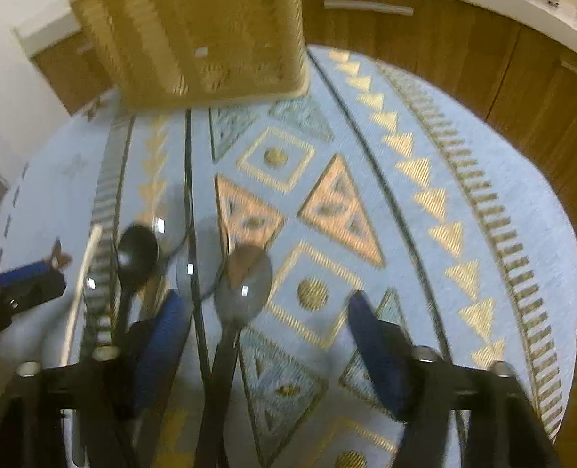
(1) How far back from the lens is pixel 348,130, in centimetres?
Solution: About 21.2 centimetres.
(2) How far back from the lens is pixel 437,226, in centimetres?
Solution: About 17.1 centimetres.
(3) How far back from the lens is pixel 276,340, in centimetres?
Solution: About 14.9 centimetres.
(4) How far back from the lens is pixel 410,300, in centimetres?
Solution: About 15.3 centimetres.
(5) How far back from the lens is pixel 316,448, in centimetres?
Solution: About 12.0 centimetres.
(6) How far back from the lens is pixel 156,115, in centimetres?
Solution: About 24.4 centimetres.
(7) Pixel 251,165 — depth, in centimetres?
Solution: About 20.3 centimetres.
